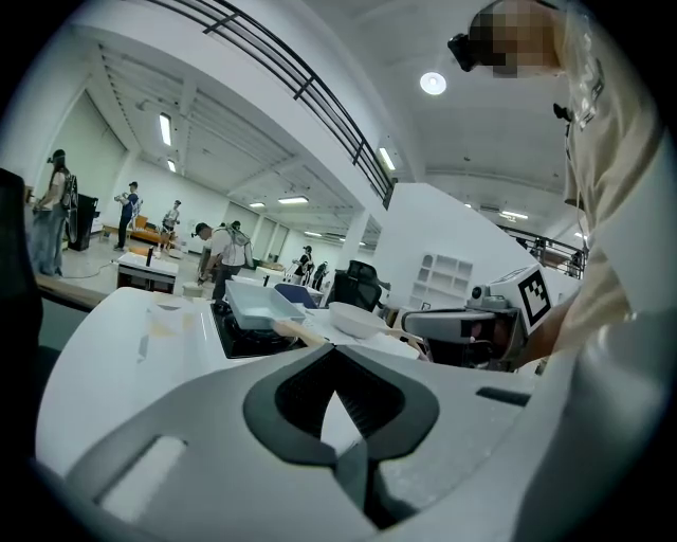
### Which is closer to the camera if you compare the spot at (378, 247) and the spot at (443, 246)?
the spot at (443, 246)

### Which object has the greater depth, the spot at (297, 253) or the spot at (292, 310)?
the spot at (297, 253)

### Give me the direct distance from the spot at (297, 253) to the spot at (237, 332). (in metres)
5.49 m

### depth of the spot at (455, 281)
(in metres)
2.70 m

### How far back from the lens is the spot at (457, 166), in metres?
3.93 m

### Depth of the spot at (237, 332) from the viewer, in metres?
0.29 m

